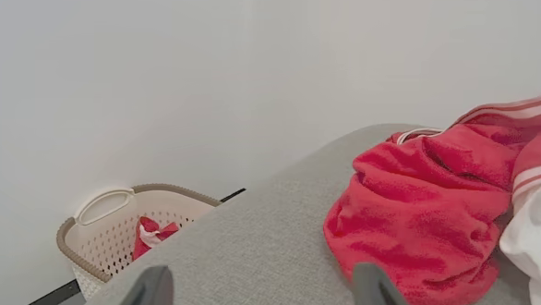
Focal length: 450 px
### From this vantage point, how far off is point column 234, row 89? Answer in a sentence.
In this image, the depth of point column 234, row 89 is roughly 0.959 meters.

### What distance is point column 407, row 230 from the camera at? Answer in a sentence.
The image puts point column 407, row 230 at a depth of 0.270 meters.

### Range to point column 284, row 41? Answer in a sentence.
Looking through the camera, point column 284, row 41 is about 0.870 meters away.

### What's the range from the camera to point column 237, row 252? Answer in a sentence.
The z-distance from the camera to point column 237, row 252 is 0.313 meters.

